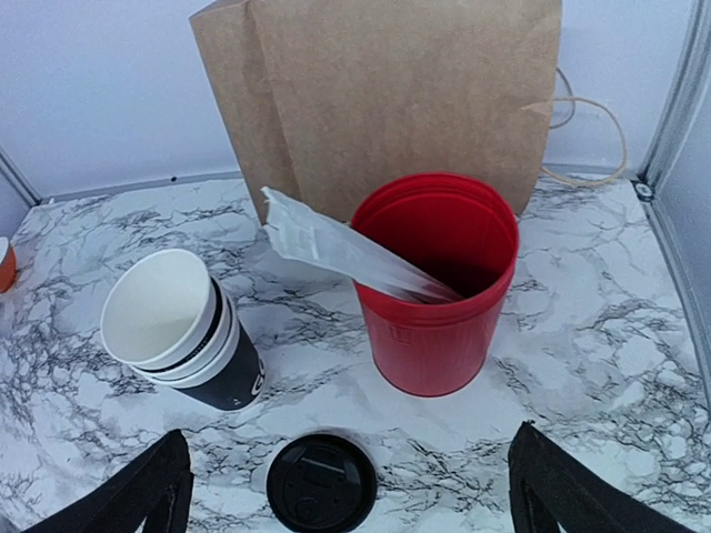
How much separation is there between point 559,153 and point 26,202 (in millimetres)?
1059

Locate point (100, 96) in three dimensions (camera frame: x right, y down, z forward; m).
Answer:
(-0.380, -0.259, 0.469)

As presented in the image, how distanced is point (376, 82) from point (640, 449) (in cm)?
39.2

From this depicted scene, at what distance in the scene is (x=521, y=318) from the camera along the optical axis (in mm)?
335

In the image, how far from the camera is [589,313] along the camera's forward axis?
0.322 meters

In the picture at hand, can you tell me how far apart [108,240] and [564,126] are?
673 millimetres

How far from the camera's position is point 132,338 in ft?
0.775

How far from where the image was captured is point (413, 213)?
0.874 feet

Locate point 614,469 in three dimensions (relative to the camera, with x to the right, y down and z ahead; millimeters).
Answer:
(224, 171, 232)

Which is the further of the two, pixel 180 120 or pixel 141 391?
pixel 180 120

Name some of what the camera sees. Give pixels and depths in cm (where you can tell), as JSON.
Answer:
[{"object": "red cup", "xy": [439, 283]}, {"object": "black round lid", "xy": [320, 483], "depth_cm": 26.1}]

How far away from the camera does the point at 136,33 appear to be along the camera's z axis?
0.388 metres

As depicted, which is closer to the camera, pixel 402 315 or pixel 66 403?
pixel 402 315

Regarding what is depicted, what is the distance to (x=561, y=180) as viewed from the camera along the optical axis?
43.2 cm

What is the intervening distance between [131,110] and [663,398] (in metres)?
0.755

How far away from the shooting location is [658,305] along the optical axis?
1.009 feet

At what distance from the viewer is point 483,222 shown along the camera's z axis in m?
0.254

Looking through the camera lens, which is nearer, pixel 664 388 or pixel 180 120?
pixel 664 388
